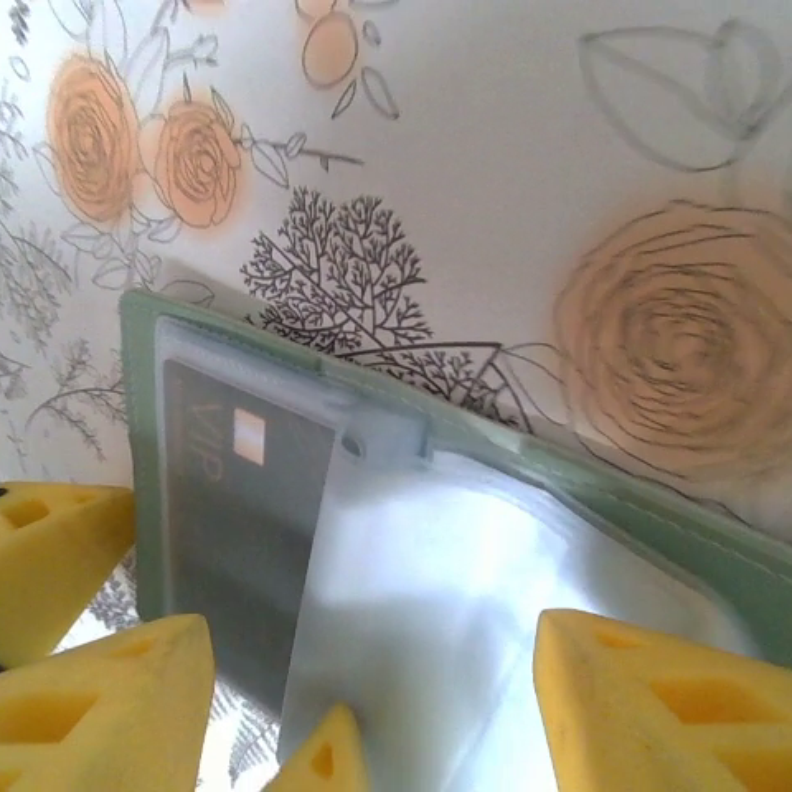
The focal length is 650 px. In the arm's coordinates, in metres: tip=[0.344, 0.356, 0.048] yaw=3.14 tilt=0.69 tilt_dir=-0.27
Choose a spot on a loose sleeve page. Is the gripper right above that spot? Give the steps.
Loose sleeve page: pixel (461, 611)
Spot straight below the gripper: (469, 563)
Error right in the image ≈ -0.002 m
Error up in the image ≈ -0.010 m
Image right, in the arm's axes = (cos(yaw), sin(yaw)) = (cos(3.14), sin(3.14)) = (-1.000, 0.002)
Image up, in the arm's axes = (-sin(yaw), cos(yaw)) = (-0.002, -1.000)
Move = error right × image right + error up × image up = -0.002 × (-1.000, 0.002) + (-0.010) × (-0.002, -1.000) = (0.002, 0.010) m
New position = tip + move = (0.344, 0.356) + (0.002, 0.010) = (0.346, 0.366) m
Length of the move = √(0.002² + 0.010²) = 0.010 m
Lined up (within 0.02 m)? 0.010 < 0.02, so yes
